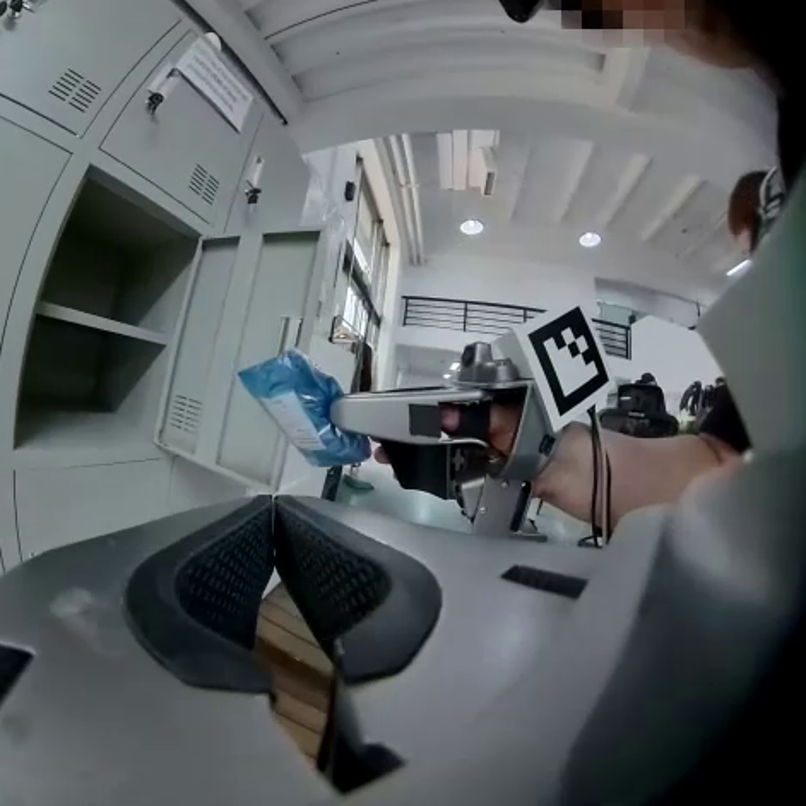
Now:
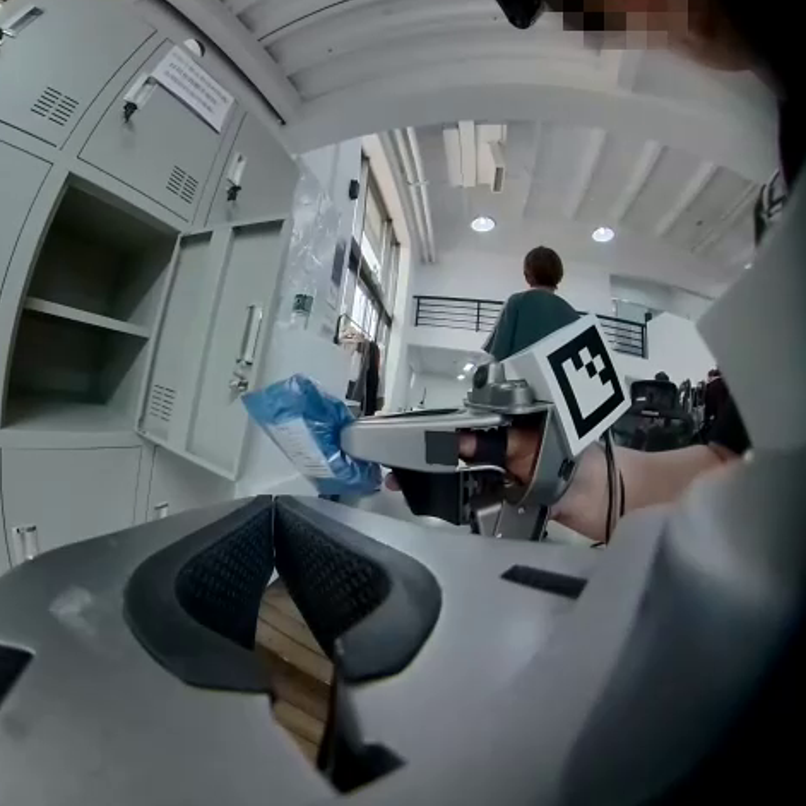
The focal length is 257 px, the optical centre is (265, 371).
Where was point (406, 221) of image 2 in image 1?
[396, 222]
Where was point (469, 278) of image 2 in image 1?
[457, 279]
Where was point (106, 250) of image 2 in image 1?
[112, 249]
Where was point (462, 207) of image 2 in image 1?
[452, 210]
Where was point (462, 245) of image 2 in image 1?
[451, 247]
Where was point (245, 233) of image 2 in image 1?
[276, 241]
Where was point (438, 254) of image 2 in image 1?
[427, 255]
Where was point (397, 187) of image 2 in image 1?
[389, 188]
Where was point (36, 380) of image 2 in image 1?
[38, 387]
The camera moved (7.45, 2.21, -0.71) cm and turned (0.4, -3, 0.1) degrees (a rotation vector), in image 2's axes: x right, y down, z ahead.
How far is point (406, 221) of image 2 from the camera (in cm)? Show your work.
Same point in image 1: (396, 222)
Lens distortion: too large to triangulate
Depth by eye: about 469.1 cm
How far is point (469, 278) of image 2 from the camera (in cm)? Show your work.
Same point in image 1: (457, 279)
Lens distortion: too large to triangulate
Depth by eye: about 514.1 cm
